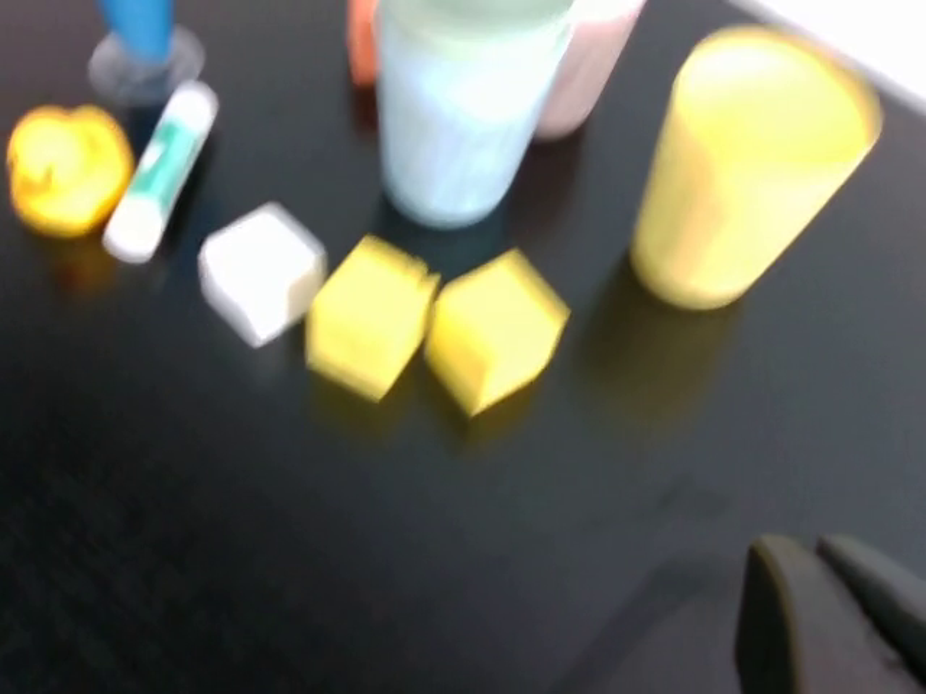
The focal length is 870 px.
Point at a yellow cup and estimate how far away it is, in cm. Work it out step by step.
Position in the image: (770, 126)
Opposite edges: (666, 119), (808, 222)
Apparent span = √((808 - 666)² + (222 - 119)²) = 175 px
Real span ≈ 7.0 cm
Depth = focal length × real span / apparent span = 870 × 7.0 / 175 = 34.8 cm
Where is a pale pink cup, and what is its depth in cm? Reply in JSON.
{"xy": [602, 22], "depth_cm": 40.0}
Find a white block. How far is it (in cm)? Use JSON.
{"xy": [262, 263], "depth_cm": 35.4}
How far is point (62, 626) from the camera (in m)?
0.291
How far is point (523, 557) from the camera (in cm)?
32.6
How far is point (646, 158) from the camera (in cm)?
45.8
